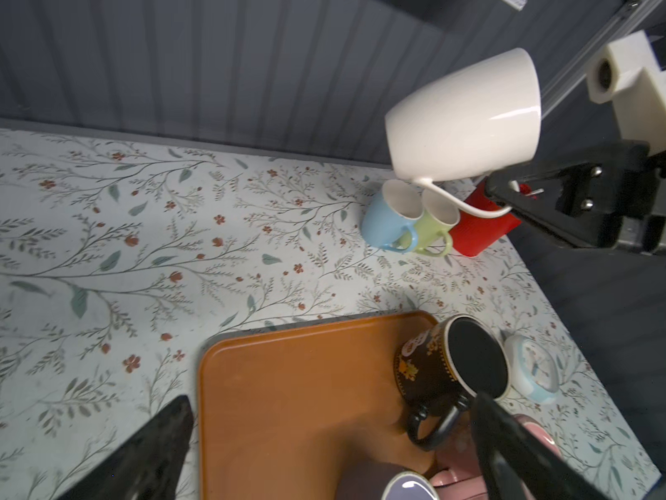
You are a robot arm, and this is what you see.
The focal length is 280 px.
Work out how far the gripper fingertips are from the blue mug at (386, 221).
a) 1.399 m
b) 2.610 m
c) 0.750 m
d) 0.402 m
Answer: d
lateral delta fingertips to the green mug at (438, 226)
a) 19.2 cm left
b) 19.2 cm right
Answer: b
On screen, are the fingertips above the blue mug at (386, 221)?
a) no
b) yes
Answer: a
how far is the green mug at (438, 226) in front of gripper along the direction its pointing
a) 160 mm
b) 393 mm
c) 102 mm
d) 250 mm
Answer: b
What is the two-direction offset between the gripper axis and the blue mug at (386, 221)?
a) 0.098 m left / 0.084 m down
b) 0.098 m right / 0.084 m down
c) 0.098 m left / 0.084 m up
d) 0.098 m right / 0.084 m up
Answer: b
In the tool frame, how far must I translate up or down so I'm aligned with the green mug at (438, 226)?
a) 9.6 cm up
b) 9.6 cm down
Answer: b
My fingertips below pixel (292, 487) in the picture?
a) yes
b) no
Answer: b
